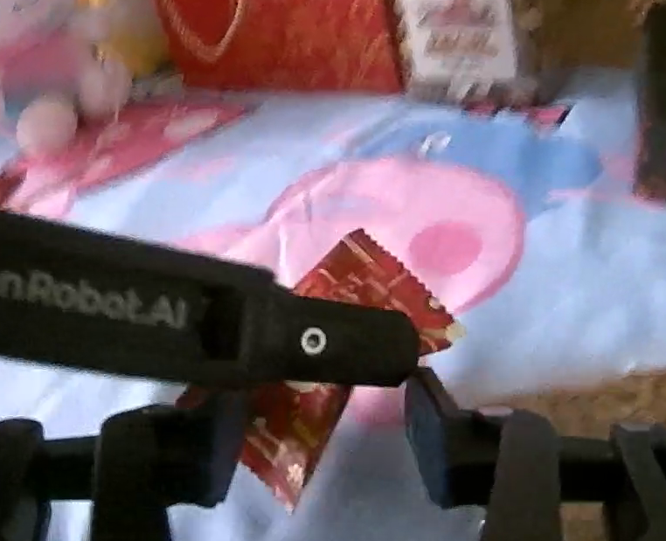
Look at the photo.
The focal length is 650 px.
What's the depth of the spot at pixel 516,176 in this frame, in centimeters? 27 cm.
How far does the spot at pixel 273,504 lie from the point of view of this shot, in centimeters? 16 cm.
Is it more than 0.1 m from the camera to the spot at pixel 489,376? Yep.
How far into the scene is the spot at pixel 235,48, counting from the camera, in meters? 0.42 m.
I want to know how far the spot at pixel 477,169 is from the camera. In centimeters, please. 28 cm.
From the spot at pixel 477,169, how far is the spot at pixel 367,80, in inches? 5 in.
